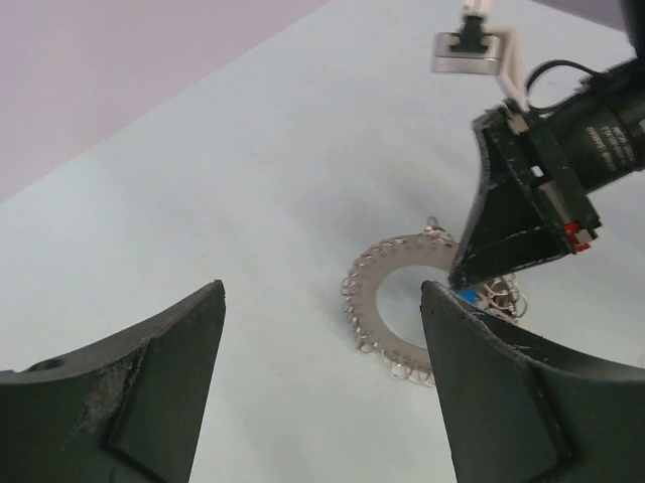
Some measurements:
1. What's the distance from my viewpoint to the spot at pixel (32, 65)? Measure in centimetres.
48.5 cm
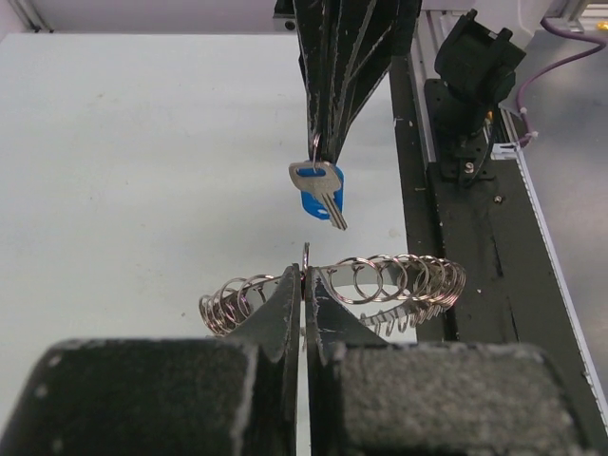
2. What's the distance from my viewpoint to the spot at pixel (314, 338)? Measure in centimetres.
7.9 cm
